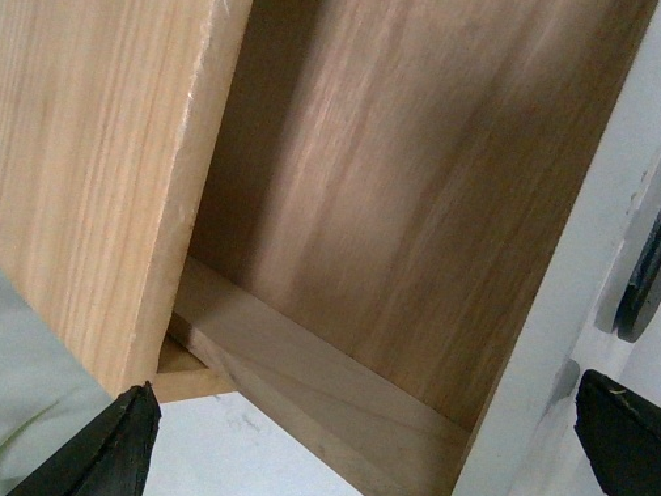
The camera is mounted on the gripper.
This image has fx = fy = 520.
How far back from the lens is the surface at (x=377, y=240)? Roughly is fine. 195 mm.
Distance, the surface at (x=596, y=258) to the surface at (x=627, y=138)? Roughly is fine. 19 mm.
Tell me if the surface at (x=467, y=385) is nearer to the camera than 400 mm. Yes.
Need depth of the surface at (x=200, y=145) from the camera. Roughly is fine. 142 mm.
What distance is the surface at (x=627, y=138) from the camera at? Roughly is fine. 84 mm.
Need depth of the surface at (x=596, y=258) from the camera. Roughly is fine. 86 mm.
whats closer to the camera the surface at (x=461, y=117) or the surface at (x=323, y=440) The surface at (x=323, y=440).
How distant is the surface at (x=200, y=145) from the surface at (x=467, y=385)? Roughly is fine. 111 mm.
